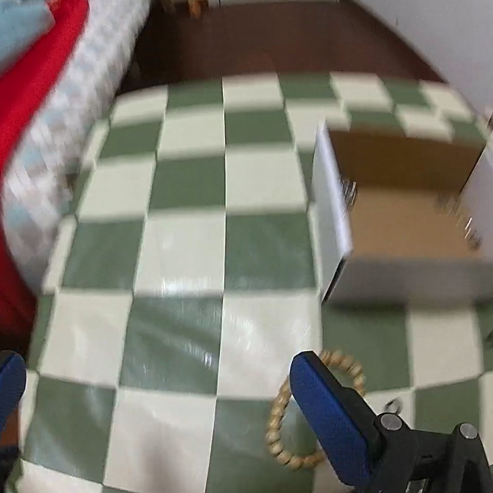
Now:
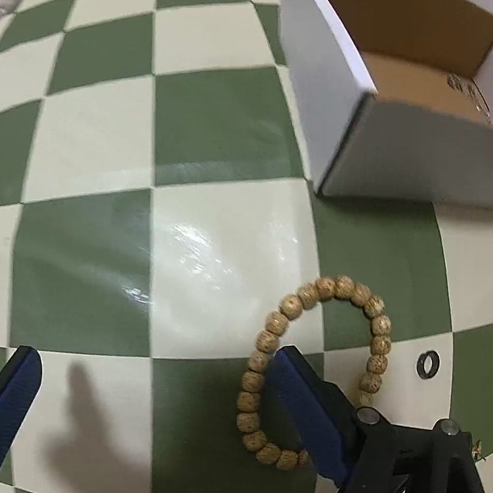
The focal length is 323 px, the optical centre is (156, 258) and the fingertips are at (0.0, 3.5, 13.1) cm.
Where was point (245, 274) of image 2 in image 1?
[276, 349]
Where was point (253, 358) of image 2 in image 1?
[277, 399]
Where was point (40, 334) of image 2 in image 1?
[142, 380]
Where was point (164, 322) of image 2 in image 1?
[224, 376]
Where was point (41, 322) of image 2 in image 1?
[143, 373]
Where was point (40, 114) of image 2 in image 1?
[143, 229]
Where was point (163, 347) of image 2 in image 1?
[223, 391]
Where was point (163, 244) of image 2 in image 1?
[228, 329]
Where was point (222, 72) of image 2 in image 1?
[271, 210]
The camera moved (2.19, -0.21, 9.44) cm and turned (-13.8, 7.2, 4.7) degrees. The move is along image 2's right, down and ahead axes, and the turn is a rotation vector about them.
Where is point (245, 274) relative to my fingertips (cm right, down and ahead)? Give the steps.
Match in image 1: (276, 349)
Lens distortion: too large to triangulate
Depth ≈ 13.6 cm
Right of the camera ≈ 3.9 cm
Down from the camera ≈ 0.7 cm
From the fingertips = (right, down, depth) - fingertips = (3.9, 0.7, 13.6) - (0.0, 3.5, 13.1) = (3.9, -2.8, 0.5) cm
Between the fingers? no
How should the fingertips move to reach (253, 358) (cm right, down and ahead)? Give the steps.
Match in image 1: (277, 399)
Lens distortion: too large to triangulate
Depth ≈ 12.4 cm
Right of the camera ≈ 4.0 cm
Down from the camera ≈ 4.1 cm
From the fingertips = (right, down, depth) - fingertips = (4.0, 4.1, 12.4) - (0.0, 3.5, 13.1) = (4.0, 0.6, -0.7) cm
Between the fingers? maybe
